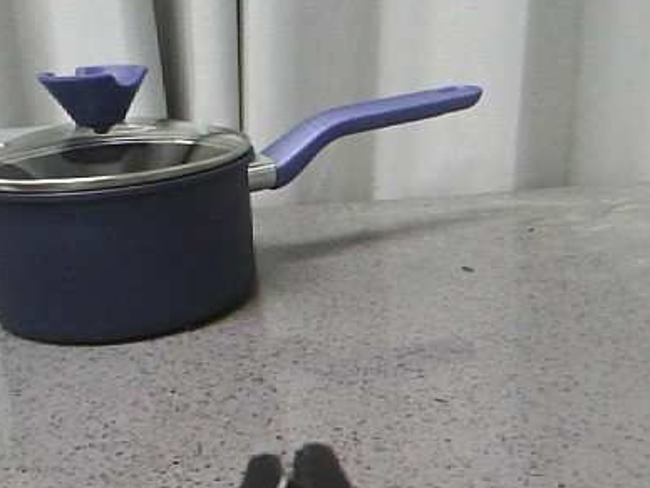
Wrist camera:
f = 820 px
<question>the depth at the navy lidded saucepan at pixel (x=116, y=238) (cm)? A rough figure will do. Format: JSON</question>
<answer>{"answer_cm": 41}</answer>
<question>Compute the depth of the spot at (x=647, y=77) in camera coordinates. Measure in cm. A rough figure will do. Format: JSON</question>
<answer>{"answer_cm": 70}</answer>
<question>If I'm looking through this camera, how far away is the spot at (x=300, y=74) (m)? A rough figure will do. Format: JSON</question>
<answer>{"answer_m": 0.67}</answer>
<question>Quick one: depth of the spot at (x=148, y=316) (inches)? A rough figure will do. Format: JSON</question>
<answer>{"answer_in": 17}</answer>
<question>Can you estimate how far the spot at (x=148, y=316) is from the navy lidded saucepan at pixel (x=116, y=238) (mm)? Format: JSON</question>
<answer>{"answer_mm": 46}</answer>
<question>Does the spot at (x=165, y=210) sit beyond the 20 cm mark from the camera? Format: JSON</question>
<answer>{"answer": true}</answer>
